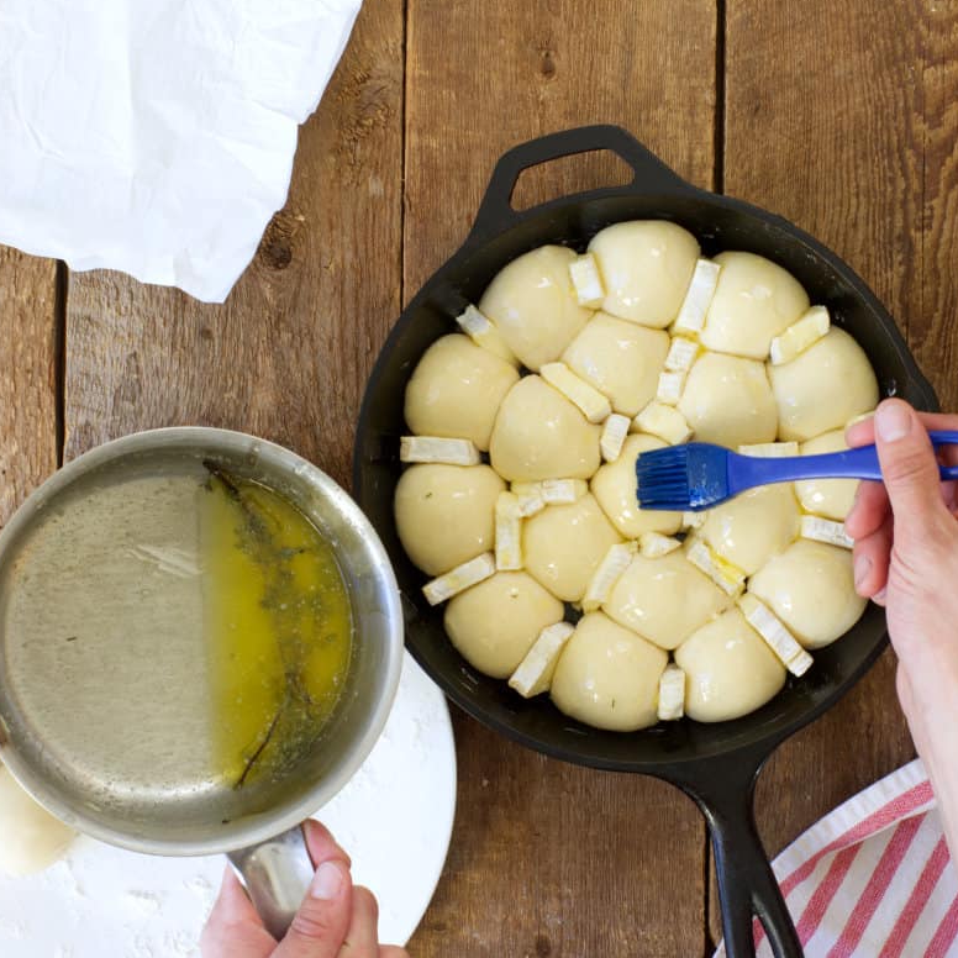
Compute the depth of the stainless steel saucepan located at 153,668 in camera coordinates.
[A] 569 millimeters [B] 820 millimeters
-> B
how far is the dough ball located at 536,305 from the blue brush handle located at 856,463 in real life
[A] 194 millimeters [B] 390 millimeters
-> A
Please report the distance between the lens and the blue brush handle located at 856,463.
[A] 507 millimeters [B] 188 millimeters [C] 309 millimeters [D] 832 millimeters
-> D
